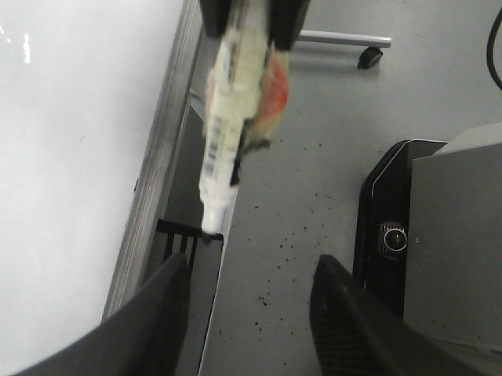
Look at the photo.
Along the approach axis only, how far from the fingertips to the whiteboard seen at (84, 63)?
15.3 centimetres.

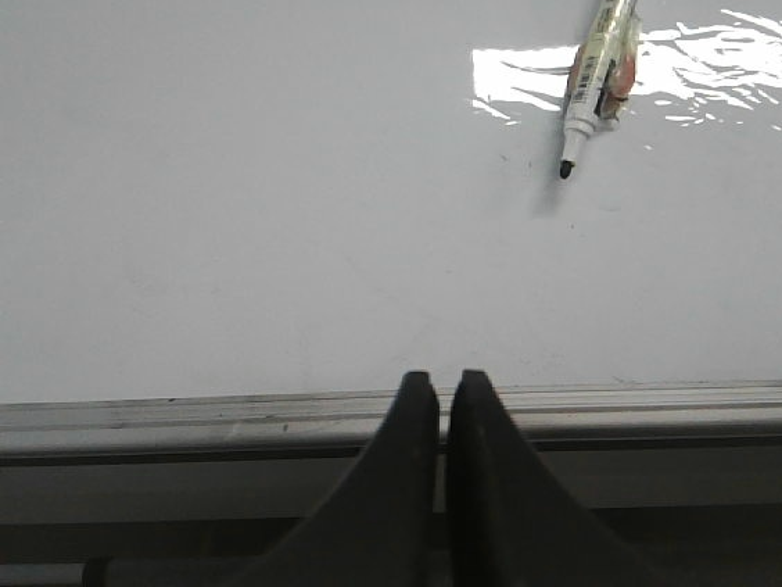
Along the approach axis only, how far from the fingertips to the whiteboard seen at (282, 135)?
21.8 centimetres.

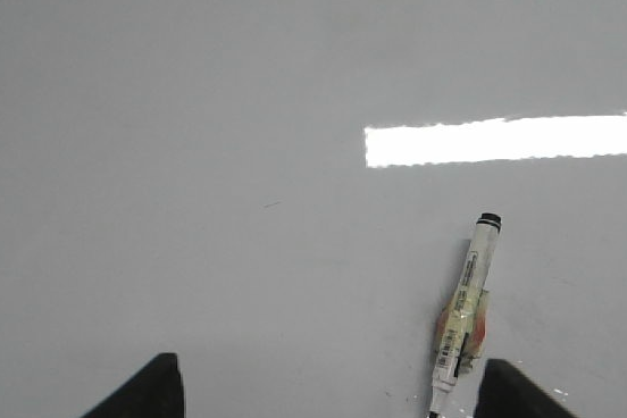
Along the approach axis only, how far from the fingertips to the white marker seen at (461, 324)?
20.5 centimetres.

